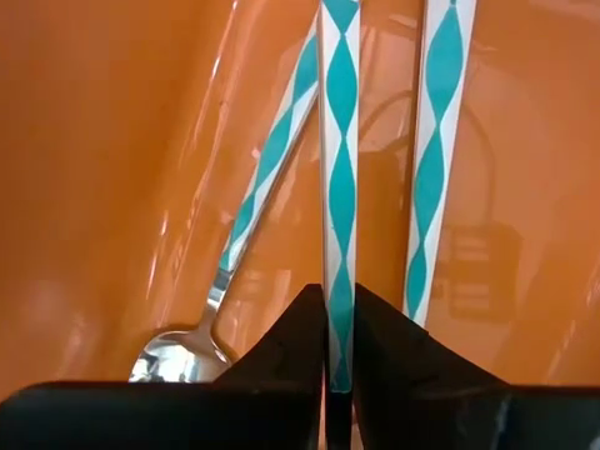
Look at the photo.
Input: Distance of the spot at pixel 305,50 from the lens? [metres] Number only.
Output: 0.129
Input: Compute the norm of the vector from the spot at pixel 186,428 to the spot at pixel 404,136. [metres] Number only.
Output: 0.115
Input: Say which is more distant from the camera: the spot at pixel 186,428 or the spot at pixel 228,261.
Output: spot at pixel 228,261
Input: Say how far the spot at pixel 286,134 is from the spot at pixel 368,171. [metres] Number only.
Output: 0.029
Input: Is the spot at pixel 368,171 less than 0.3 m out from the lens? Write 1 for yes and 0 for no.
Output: 1
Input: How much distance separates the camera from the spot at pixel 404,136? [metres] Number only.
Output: 0.131
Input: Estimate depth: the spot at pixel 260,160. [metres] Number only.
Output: 0.134
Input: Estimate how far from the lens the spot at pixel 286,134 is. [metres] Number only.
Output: 0.133
